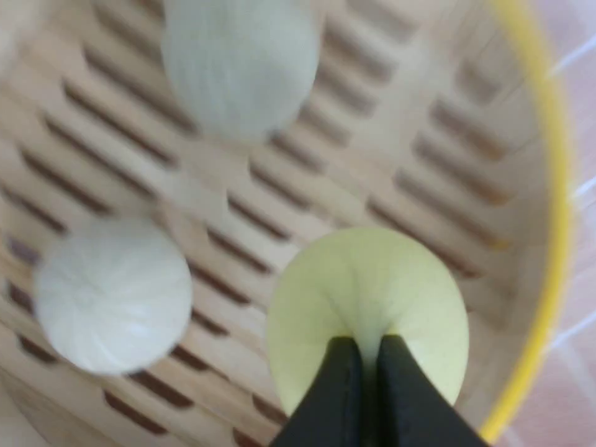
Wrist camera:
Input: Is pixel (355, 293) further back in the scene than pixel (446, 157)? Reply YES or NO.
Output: NO
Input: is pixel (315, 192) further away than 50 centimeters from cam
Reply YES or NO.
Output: NO
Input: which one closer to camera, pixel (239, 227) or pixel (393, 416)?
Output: pixel (393, 416)
